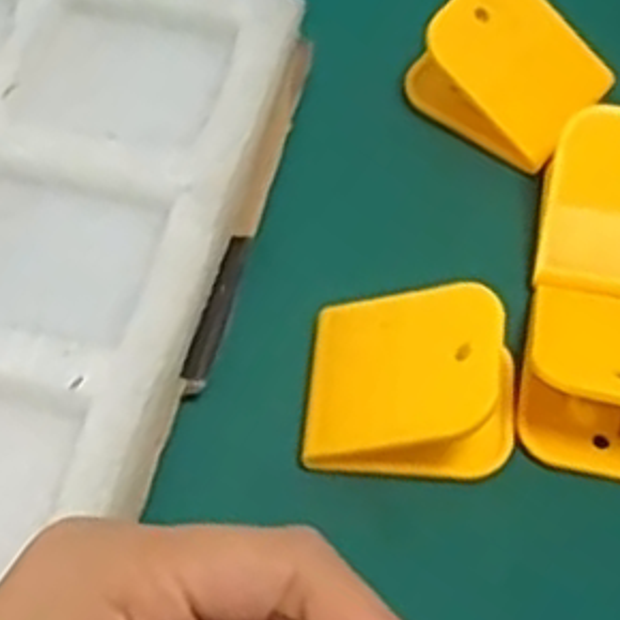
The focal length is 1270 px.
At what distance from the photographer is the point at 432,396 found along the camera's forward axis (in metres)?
0.325

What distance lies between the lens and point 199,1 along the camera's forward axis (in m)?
0.390

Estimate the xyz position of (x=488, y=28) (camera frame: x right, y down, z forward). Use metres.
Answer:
(0.056, -0.087, 0.398)

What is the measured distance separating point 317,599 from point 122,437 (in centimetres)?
9.6

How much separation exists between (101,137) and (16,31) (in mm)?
50

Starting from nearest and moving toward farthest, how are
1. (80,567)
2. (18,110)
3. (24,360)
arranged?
1. (80,567)
2. (24,360)
3. (18,110)

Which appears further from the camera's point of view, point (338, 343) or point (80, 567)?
point (338, 343)

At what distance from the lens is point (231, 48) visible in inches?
14.93

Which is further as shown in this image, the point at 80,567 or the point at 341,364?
the point at 341,364

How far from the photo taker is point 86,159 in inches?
14.32

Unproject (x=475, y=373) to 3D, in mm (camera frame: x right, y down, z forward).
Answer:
(43, 16, 324)

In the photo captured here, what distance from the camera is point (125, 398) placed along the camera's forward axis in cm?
31.6

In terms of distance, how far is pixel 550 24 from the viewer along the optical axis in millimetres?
405

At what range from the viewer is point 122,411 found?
0.313 m

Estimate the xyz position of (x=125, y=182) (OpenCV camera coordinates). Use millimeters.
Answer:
(-52, -36, 363)

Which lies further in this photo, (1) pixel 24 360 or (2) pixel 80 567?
(1) pixel 24 360

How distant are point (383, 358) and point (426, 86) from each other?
0.114m

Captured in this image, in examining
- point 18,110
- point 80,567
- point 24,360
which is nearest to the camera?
point 80,567

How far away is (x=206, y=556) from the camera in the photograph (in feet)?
0.745

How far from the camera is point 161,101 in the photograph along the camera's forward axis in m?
0.371

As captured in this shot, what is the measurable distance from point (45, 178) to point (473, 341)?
13.1 cm

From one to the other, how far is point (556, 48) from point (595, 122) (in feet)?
0.154

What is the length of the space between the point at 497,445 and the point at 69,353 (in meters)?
0.115
